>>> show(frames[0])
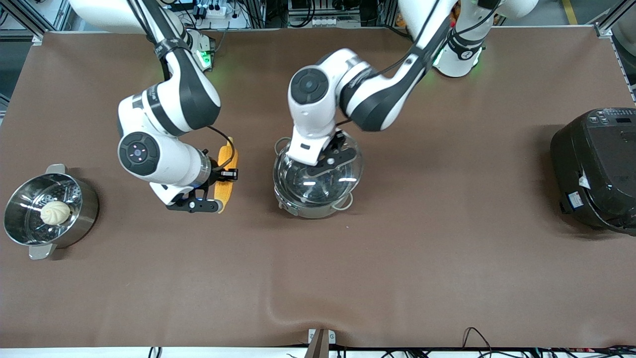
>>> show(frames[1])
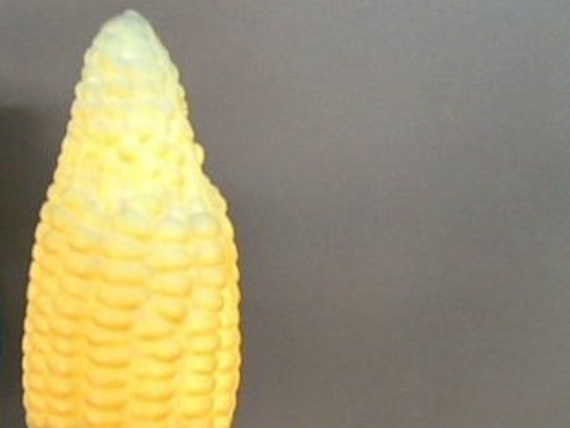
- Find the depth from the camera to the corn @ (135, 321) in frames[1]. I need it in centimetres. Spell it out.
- twelve centimetres
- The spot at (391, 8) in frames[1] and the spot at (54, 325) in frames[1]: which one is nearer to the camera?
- the spot at (54, 325) in frames[1]
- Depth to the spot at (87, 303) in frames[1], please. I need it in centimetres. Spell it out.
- twelve centimetres
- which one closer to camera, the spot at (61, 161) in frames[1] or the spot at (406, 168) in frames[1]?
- the spot at (61, 161) in frames[1]
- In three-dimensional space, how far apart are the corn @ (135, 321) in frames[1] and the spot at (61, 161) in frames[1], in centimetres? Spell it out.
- three centimetres
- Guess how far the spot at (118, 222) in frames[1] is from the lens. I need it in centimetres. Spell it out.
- twelve centimetres
